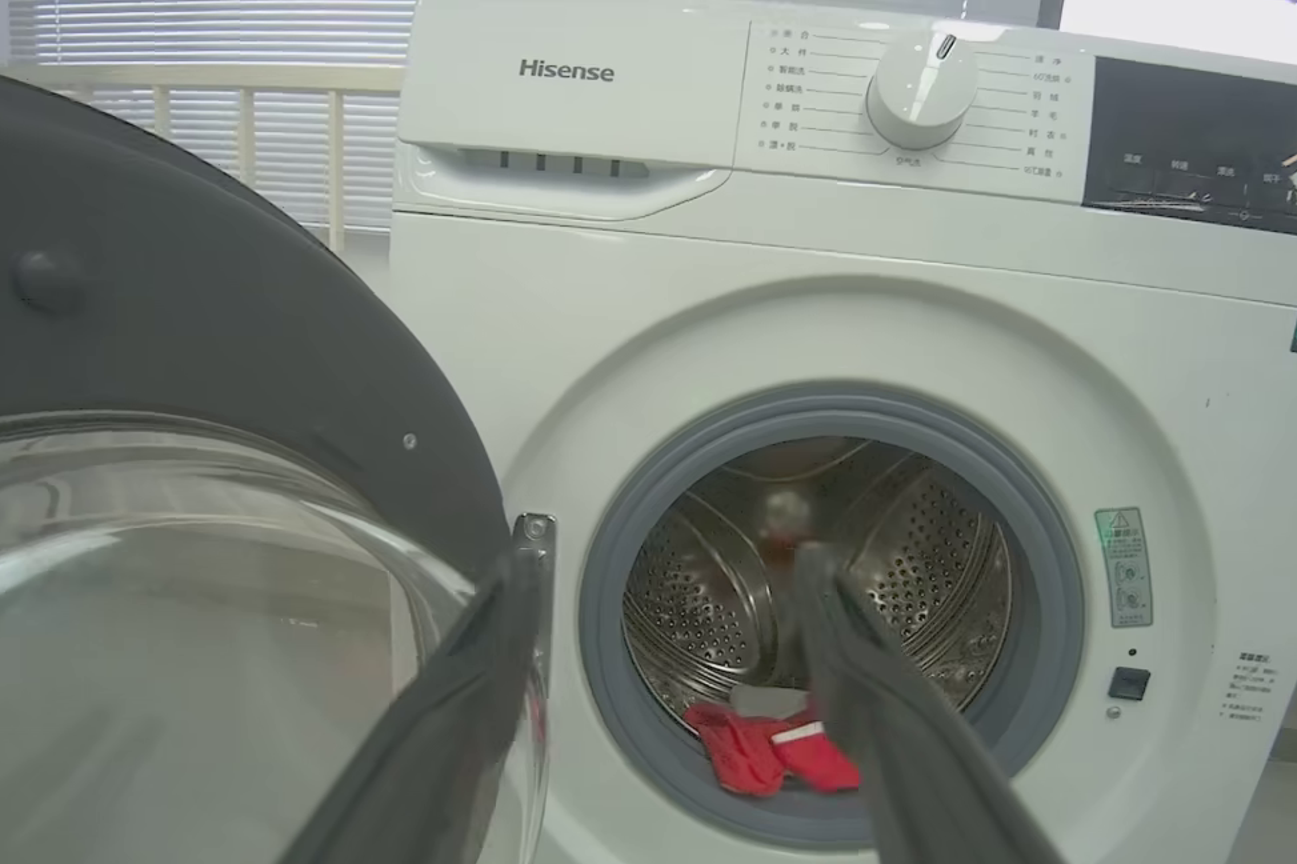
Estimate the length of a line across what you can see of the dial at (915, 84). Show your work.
Actual size ≈ 5.4 cm
Edge pixels: (877, 64), (965, 111)
Apparent size = √((965 − 877)² + (111 − 64)²) = 100 px
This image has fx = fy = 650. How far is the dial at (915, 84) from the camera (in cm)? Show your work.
Depth = focal length × actual size ÷ apparent size = 650 × 5.4 ÷ 100 = 35.1 cm
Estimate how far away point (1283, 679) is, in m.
0.391
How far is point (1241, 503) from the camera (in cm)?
37.3
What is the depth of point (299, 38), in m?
1.242
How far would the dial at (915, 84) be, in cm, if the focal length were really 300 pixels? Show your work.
Depth = focal length × actual size ÷ apparent size = 300 × 5.4 ÷ 100 = 16.2 cm
